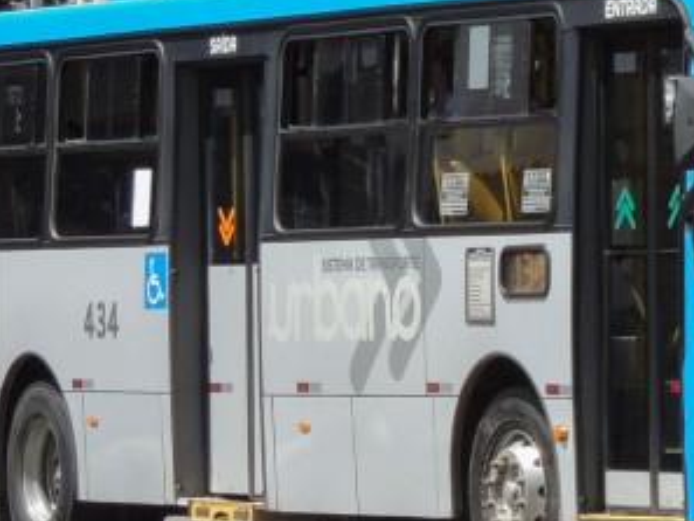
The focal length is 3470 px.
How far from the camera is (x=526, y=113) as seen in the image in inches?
645

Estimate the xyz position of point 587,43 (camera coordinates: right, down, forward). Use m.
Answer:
(1.12, -1.01, 16.09)

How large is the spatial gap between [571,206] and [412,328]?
1.57 m

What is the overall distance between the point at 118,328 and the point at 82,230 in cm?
68

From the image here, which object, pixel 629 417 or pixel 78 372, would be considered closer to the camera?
pixel 629 417

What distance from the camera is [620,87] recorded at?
631 inches

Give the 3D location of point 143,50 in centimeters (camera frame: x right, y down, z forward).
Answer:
(-114, -118, 1953)

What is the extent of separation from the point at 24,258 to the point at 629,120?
5.65 metres

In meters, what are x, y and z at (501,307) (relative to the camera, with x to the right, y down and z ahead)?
(0.74, 0.22, 16.57)

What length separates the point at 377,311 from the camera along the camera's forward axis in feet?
57.6

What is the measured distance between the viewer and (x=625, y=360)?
52.3 feet

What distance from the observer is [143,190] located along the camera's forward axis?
1942 cm

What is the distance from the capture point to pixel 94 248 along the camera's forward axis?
19896 mm

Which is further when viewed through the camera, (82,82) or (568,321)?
(82,82)

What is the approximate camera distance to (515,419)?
54.1 feet

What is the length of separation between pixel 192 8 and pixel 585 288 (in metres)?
3.98

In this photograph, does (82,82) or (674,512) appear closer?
(674,512)

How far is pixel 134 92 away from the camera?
64.3ft

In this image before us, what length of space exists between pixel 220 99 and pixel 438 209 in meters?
2.34

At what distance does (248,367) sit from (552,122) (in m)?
3.19

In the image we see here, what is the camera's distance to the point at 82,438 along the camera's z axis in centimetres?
2006
